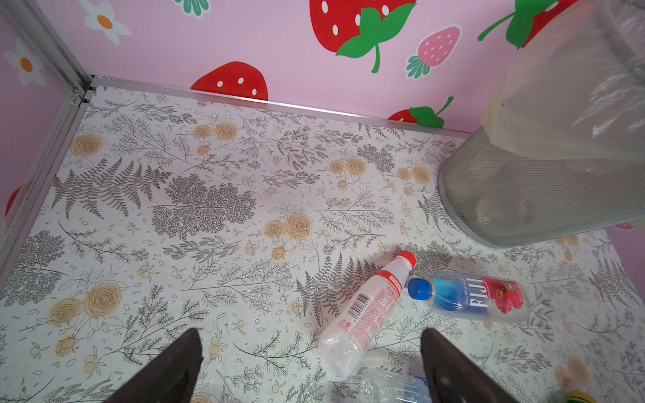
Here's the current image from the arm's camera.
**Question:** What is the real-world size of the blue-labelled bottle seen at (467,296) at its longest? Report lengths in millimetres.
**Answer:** 175 mm.

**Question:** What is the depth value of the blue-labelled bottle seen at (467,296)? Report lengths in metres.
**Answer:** 0.323 m.

